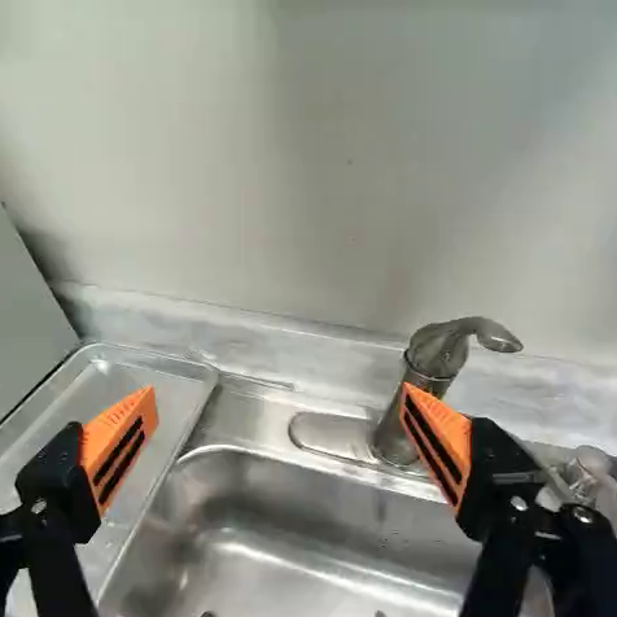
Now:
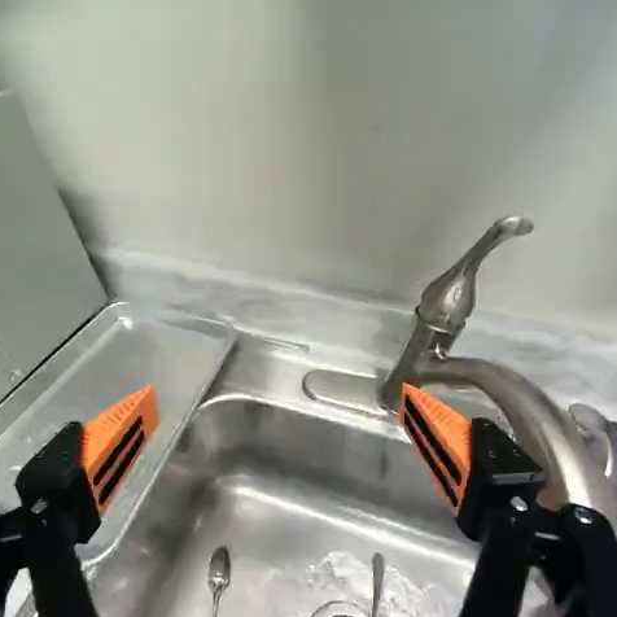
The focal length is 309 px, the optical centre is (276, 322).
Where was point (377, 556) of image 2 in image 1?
[379, 615]
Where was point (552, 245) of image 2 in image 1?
[545, 278]
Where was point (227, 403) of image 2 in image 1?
[208, 455]
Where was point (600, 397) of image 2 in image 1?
[606, 432]
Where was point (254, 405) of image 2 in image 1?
[237, 455]
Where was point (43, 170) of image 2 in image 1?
[2, 214]
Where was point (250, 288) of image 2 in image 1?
[230, 326]
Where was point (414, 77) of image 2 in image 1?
[388, 111]
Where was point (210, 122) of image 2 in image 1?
[178, 160]
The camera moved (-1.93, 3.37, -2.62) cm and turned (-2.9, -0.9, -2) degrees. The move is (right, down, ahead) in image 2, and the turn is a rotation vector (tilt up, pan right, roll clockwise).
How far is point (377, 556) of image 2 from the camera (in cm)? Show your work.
Match in image 1: (379, 615)
Lens distortion: too large to triangulate
Depth ≈ 45.9 cm
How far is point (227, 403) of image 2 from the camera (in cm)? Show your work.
Match in image 1: (208, 455)
Lens distortion: small
Corrected for the turn = (208, 455) rotated by (2.9, 0.9, 2) degrees = (210, 434)
Parallax in y = 434 - 403 = 31 px
Pixels from centre = 434 - 322 = 112 px
Depth = (focal length × move down - pixels from centre × move ahead) / parallax = (309 × 3.37 - 112 × (-2.62)) / 31 = (1041.33 - (-293.44)) / 31 = 1334.77 / 31 = 43.1 cm
